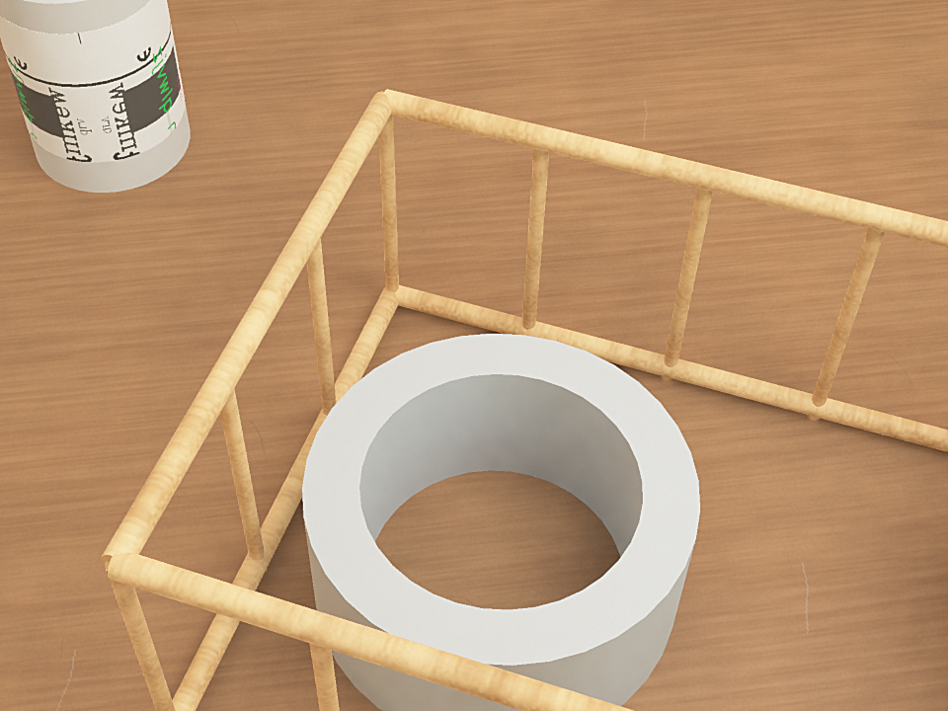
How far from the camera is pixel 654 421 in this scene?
389 mm

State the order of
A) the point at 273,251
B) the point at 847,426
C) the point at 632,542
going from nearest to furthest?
the point at 632,542 → the point at 847,426 → the point at 273,251

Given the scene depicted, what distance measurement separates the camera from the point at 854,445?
1.456 feet

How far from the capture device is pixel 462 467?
1.415 ft

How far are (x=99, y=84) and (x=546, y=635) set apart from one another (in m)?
0.252

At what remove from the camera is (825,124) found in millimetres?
542

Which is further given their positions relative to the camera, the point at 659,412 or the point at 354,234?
the point at 354,234

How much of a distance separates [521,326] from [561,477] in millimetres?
60

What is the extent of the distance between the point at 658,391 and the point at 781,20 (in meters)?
0.210

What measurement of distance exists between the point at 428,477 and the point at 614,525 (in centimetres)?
5.9

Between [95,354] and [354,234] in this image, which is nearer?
[95,354]

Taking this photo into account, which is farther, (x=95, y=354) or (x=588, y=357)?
(x=95, y=354)

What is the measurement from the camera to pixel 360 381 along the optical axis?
0.396 m

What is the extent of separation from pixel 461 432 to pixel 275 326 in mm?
90

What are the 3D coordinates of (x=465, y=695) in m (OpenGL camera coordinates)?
(-0.002, -0.087, -0.355)

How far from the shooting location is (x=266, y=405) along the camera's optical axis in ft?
1.476

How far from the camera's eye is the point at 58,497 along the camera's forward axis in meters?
0.426

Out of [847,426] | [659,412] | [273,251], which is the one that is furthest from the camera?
[273,251]

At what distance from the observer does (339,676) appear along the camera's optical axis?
390mm

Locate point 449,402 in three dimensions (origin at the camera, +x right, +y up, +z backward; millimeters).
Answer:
(-7, -14, -404)

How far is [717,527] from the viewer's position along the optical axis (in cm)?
42.3

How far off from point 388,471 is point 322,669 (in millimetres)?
103

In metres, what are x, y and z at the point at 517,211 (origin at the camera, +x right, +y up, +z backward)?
(0.016, 0.052, -0.509)
